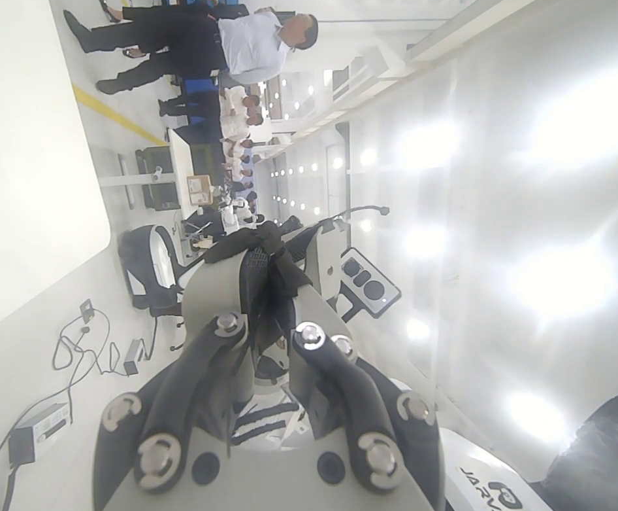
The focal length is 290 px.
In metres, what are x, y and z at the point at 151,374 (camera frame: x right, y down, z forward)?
(-1.460, 1.091, 2.494)

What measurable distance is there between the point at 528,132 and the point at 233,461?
16.726 feet

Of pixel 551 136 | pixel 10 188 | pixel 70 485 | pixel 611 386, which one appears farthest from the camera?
pixel 551 136

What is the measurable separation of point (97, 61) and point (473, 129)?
4.76 meters

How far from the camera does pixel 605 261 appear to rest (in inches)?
137.73

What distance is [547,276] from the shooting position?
3906mm

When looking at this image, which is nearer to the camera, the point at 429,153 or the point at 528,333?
the point at 528,333

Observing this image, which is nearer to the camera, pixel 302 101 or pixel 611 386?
pixel 611 386

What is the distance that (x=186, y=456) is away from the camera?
0.204 ft

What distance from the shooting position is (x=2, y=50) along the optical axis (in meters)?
0.34

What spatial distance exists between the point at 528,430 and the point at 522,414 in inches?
7.56

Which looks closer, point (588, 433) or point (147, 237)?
point (588, 433)

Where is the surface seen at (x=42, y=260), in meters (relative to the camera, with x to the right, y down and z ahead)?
(-0.375, 0.006, 0.365)

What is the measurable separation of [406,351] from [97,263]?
5.43 m

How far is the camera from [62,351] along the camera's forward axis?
1.32 metres

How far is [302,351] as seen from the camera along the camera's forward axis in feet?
0.29

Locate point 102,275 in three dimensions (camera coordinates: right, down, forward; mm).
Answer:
(-1428, 135, 1844)

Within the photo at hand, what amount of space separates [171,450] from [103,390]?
2.16m

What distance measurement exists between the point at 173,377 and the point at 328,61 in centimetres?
628.4

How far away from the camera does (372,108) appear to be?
20.642ft

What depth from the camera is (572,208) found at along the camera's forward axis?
3703mm

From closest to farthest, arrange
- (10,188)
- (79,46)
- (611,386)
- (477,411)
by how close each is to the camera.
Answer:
1. (10,188)
2. (79,46)
3. (611,386)
4. (477,411)

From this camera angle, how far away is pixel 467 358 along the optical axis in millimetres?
4782
